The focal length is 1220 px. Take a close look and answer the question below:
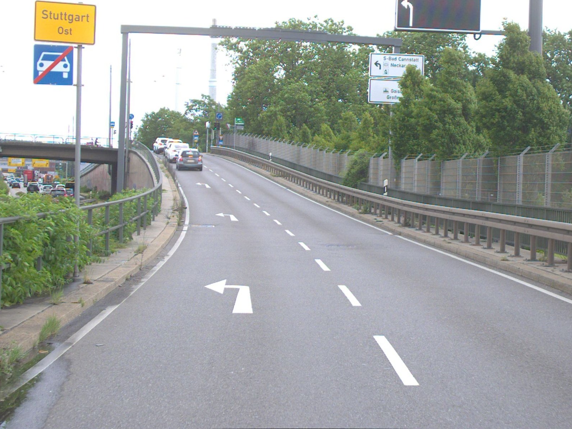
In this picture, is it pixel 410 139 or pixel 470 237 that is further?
pixel 410 139

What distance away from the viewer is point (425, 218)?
3781 centimetres

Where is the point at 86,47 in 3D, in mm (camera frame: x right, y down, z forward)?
(-2928, -2432, 18000)

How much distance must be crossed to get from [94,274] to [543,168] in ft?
38.9

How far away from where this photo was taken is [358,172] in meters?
55.7

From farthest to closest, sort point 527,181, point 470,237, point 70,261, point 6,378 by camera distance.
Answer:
point 470,237
point 527,181
point 70,261
point 6,378

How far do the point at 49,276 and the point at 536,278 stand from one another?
31.4 feet

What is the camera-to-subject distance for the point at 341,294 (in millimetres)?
17366

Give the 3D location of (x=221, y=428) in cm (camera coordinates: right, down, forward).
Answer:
(-43, 139, 805)

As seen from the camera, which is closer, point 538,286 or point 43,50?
point 43,50

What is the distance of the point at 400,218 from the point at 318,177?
24814 mm

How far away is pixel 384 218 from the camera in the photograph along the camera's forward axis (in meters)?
41.9

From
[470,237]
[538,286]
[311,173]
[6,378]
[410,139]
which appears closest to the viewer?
[6,378]

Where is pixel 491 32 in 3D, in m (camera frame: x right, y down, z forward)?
(5.63, -4.95, 33.53)

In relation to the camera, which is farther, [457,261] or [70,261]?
[457,261]

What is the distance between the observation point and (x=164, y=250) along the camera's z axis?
25.4 meters

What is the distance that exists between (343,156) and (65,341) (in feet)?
173

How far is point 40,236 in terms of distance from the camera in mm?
14423

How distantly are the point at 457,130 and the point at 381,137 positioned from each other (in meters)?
24.5

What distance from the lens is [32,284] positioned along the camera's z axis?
14.2m

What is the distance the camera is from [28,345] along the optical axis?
1090cm

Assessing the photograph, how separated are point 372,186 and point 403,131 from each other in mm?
7258

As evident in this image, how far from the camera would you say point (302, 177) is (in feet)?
245
